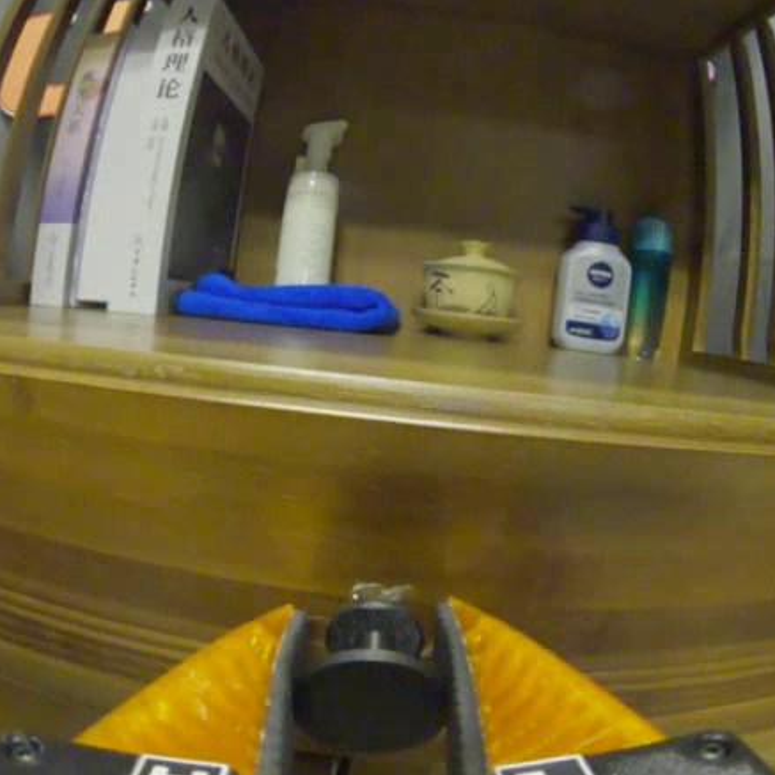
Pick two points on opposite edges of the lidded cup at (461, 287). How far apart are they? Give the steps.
Physical span ≈ 7.0 cm
Endpoints: (422, 283), (515, 293)
Span in the image = √((515 − 422)² + (293 − 283)²) = 94 px
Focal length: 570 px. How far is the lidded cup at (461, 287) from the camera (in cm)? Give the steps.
Depth = focal length × physical span / span in the image = 570 × 7.0 / 94 = 42.4 cm
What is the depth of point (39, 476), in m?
0.14
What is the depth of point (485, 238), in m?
0.48
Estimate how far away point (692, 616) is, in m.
0.14
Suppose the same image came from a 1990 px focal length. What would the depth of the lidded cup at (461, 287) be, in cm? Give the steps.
Depth = focal length × physical span / span in the image = 1990 × 7.0 / 94 = 148.2 cm
